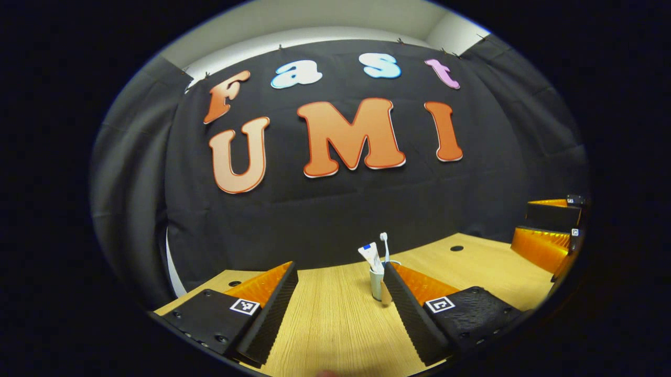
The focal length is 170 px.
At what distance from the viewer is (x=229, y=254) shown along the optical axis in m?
0.553

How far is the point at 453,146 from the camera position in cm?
56.1

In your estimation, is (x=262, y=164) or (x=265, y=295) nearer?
(x=265, y=295)

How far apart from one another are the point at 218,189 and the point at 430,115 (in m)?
0.910

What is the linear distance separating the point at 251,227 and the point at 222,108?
576mm

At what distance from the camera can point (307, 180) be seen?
1.772ft

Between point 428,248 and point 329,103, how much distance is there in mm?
756

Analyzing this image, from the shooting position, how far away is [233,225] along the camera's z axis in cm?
54.3

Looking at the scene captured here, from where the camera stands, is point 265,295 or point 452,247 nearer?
point 265,295

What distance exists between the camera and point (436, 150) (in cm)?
56.0

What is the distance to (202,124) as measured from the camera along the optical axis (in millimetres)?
504

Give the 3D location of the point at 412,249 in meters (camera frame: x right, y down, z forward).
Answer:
(0.320, 0.274, 0.605)

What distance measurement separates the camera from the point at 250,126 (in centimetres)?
51.5

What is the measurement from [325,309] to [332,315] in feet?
0.109

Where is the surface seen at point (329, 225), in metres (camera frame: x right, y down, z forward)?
(-0.017, 0.132, 0.560)

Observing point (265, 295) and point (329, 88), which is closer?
point (265, 295)

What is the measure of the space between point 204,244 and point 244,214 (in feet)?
1.011

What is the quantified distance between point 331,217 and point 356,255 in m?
0.198

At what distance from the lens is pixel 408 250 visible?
0.596m

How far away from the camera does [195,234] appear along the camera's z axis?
535mm

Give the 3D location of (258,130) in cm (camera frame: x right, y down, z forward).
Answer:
(-27.3, -24.6, 51.8)
